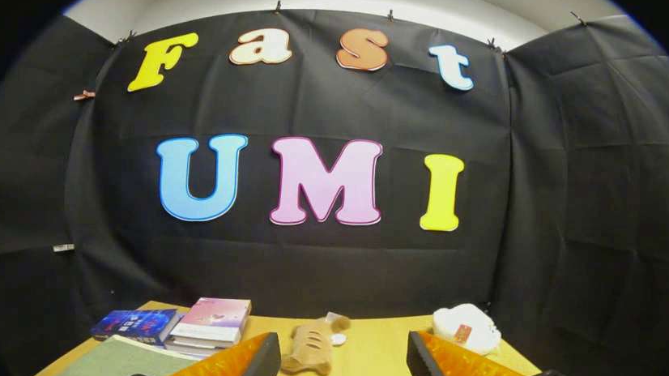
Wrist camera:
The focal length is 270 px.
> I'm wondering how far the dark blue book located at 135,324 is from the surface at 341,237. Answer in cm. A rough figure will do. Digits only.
72
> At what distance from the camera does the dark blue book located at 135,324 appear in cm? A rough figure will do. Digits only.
48
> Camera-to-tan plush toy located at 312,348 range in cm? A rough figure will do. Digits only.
46
